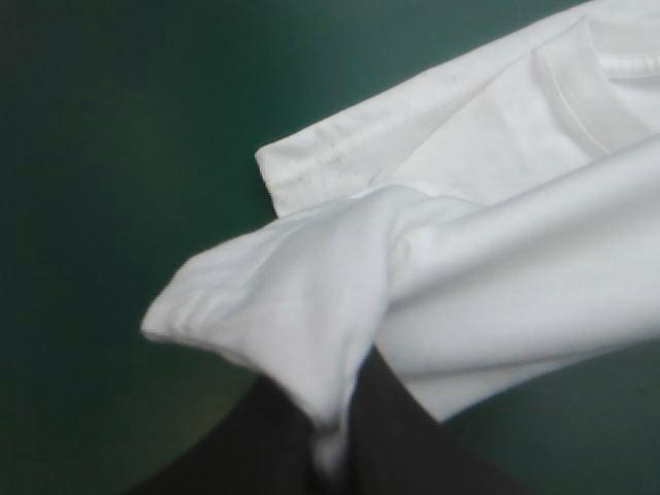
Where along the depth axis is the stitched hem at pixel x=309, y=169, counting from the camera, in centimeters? ~25.4 centimeters
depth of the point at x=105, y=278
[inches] ~10.8 inches
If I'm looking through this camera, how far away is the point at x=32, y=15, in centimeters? ~31.7 centimeters
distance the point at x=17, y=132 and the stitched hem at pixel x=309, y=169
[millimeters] ~182 millimeters
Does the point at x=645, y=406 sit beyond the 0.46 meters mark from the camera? No
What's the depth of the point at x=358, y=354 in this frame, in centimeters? ~9.7 centimeters
